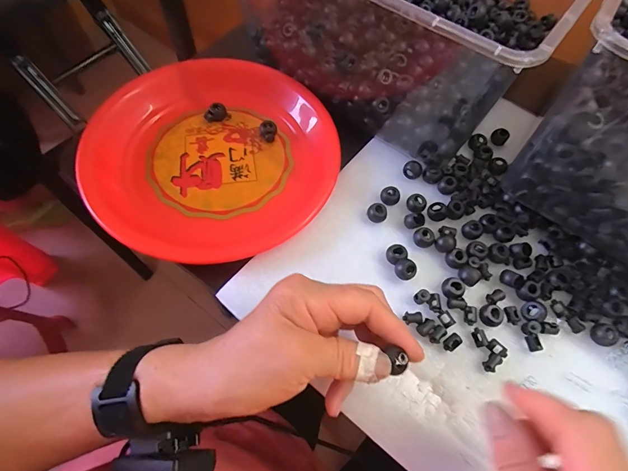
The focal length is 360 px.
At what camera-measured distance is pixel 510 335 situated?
11.35 inches

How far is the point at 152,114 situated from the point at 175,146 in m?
0.05

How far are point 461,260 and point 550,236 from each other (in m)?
0.09

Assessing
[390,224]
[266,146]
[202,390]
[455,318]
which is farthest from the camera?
[266,146]

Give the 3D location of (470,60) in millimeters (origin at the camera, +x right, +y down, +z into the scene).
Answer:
(150, -168, 344)

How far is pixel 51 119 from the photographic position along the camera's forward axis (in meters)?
0.72

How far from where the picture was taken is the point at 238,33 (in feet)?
1.44

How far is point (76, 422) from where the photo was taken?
0.746 ft

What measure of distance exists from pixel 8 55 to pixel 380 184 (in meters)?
0.59

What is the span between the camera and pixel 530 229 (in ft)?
1.09

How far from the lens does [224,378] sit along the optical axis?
0.19m

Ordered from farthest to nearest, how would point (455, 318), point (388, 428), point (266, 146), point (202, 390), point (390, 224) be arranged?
1. point (266, 146)
2. point (390, 224)
3. point (455, 318)
4. point (388, 428)
5. point (202, 390)

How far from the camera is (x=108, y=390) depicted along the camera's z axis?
22.1 cm

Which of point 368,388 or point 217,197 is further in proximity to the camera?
point 217,197

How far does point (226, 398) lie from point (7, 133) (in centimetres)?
78.3

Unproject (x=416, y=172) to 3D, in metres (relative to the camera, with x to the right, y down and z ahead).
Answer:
(0.098, -0.061, 0.342)

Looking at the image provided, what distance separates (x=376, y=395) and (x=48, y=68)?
0.70 metres

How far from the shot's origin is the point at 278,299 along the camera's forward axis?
20.4 cm

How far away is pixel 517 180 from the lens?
0.31 meters

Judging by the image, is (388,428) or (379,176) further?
(379,176)

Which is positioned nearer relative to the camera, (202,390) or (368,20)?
(202,390)

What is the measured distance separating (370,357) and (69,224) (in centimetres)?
111.8

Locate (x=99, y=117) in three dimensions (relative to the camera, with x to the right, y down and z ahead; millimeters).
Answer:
(-196, -108, 328)
